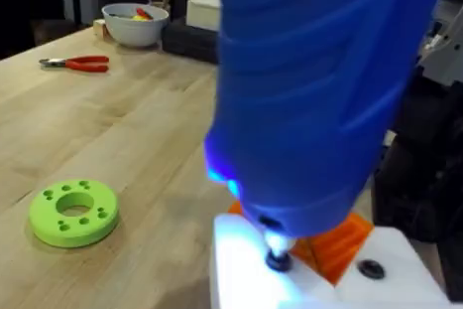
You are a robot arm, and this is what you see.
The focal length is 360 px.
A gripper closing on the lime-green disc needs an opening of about 3.3 inches.
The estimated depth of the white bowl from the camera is 31.5 inches.
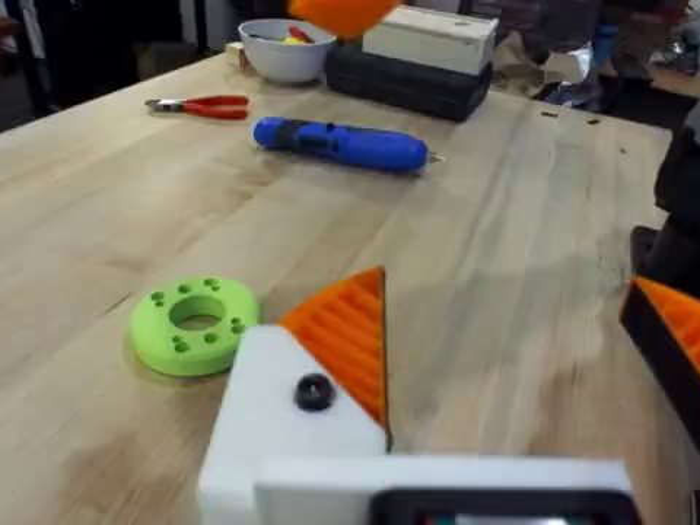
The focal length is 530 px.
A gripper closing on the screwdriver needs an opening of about 1.7 inches.
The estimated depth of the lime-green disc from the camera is 15.5 inches.
